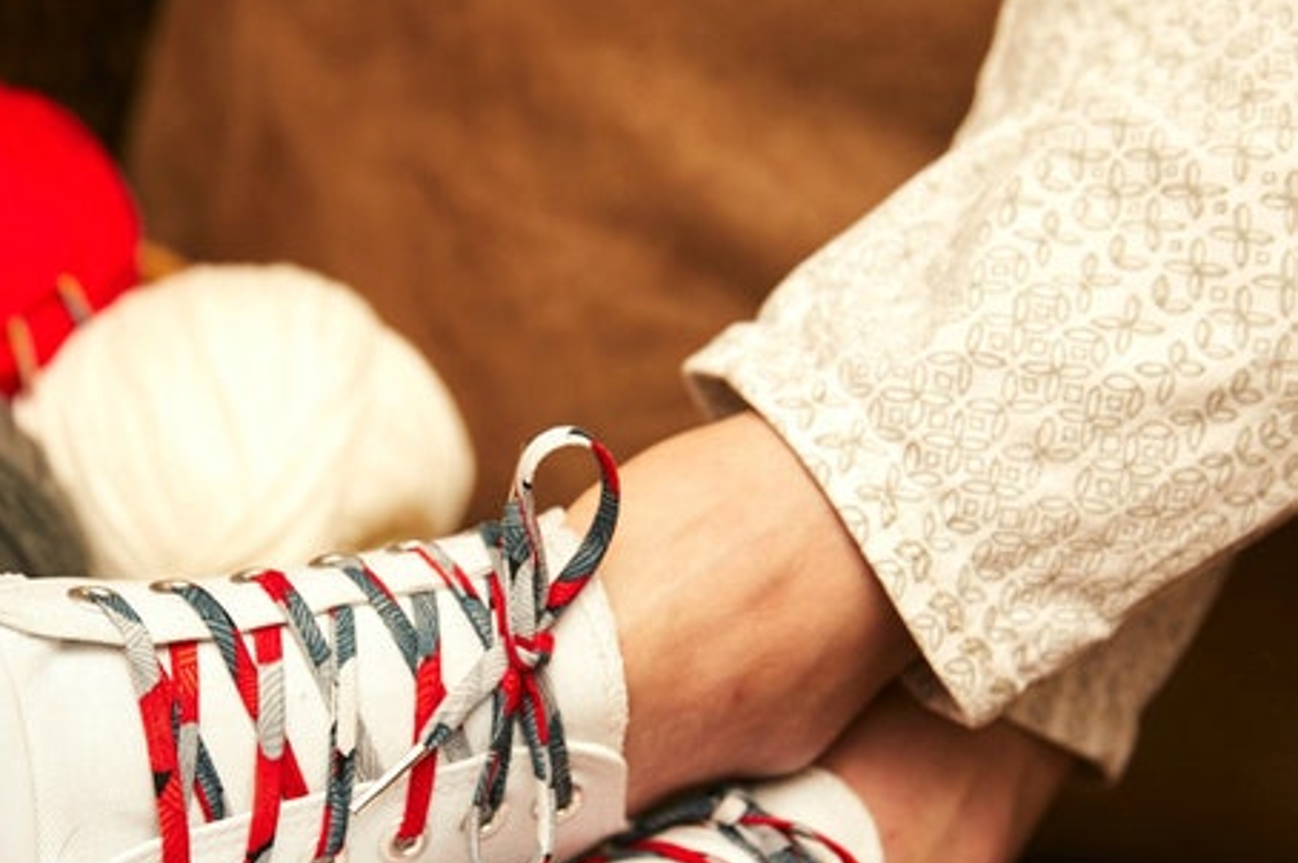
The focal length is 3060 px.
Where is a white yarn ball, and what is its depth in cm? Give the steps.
Pixel: (244, 424)
Edge pixels: (15, 412), (467, 435)
Size in the image = √((467 − 15)² + (435 − 412)²) = 453 px
Physical size ≈ 14.1 cm
Depth = focal length × physical size ÷ size in the image = 3060 × 14.1 ÷ 453 = 95.2 cm
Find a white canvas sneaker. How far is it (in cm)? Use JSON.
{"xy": [172, 755], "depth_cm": 73.5}
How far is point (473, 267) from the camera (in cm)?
106.6
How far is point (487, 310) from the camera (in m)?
1.058
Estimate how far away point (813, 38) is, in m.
1.011
